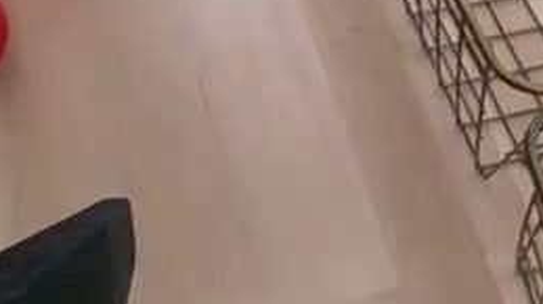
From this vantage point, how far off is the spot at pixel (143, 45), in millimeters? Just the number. 430
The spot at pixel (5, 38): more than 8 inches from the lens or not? yep
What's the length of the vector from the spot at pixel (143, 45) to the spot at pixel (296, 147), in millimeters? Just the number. 122
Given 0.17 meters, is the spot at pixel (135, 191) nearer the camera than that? nope
